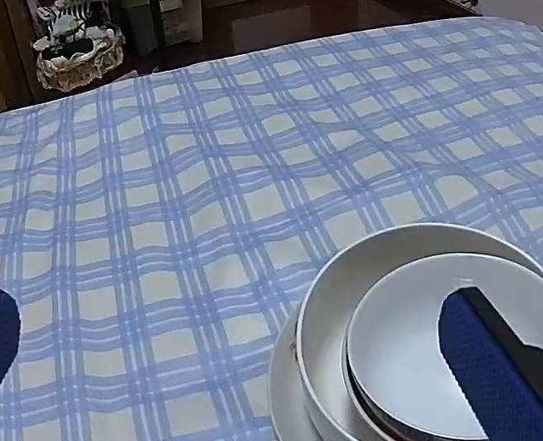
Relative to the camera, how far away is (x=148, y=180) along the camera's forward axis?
47.5 centimetres

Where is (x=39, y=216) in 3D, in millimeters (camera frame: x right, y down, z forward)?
(-213, 1, 442)

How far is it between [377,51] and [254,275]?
39.5cm

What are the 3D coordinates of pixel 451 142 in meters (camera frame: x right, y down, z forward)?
(0.176, -0.071, 0.473)

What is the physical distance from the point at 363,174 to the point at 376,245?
0.152 metres

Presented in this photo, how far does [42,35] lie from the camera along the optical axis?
4.636ft

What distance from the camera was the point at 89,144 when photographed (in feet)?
1.730

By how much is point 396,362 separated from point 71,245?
290mm

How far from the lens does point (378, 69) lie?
596 mm

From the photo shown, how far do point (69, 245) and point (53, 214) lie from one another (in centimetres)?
5.2

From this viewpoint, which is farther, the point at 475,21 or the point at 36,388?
the point at 475,21

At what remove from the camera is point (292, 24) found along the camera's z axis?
1.956 metres

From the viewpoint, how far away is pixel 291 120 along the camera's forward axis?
1.714 ft

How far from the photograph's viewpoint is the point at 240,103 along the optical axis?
558mm

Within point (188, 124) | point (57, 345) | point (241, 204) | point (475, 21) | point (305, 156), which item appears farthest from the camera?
point (475, 21)

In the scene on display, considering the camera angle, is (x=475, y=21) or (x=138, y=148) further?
(x=475, y=21)

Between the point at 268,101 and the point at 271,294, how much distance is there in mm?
270

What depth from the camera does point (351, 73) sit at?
0.590 metres

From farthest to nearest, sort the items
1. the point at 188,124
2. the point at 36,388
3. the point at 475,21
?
the point at 475,21 > the point at 188,124 > the point at 36,388

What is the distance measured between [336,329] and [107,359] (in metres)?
0.158

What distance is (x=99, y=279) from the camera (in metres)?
0.383

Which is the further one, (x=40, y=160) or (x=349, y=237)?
(x=40, y=160)

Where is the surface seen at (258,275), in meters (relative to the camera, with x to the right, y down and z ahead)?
(-0.009, 0.041, 0.381)
